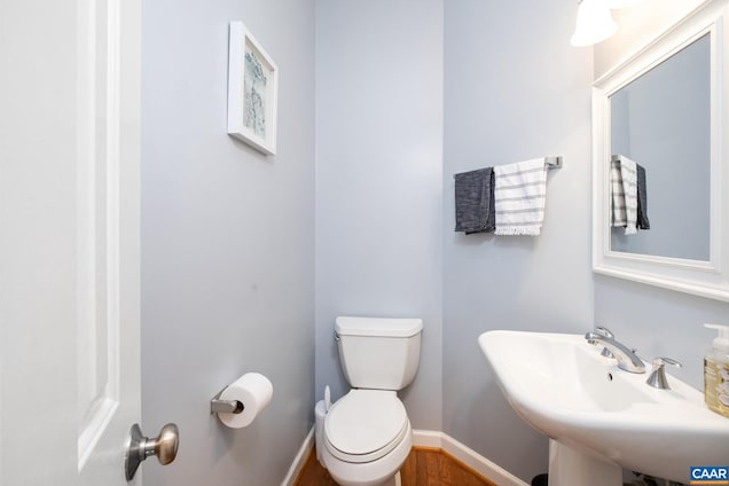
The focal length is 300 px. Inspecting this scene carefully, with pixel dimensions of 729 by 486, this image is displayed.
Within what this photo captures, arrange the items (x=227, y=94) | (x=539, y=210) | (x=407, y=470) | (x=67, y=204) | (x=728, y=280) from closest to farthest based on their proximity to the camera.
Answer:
1. (x=67, y=204)
2. (x=728, y=280)
3. (x=227, y=94)
4. (x=539, y=210)
5. (x=407, y=470)

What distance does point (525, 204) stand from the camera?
1302mm

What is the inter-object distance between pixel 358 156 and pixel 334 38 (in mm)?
725

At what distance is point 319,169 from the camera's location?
1.84m

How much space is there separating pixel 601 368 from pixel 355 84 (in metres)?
1.76

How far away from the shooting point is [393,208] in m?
1.76

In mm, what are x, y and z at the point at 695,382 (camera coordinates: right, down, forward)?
(839, 353, 767)

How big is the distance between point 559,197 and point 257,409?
136 centimetres

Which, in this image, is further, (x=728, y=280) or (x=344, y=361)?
(x=344, y=361)

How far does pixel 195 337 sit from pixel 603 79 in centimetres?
157

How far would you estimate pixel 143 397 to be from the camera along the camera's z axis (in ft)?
2.11

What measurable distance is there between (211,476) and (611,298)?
4.59 feet

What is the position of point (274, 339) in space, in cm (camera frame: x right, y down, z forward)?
(-37, 40, 127)

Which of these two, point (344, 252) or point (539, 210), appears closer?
point (539, 210)

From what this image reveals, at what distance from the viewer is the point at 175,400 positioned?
28.9 inches

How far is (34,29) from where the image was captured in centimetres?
24

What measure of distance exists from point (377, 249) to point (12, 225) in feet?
5.26

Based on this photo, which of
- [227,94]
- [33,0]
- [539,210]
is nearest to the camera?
[33,0]

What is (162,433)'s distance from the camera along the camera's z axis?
0.43 metres

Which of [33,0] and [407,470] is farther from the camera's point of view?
[407,470]

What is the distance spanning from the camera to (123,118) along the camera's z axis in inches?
15.8

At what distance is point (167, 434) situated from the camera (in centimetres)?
43

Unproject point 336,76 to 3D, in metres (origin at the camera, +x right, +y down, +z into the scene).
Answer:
(-0.17, -1.00, 1.81)
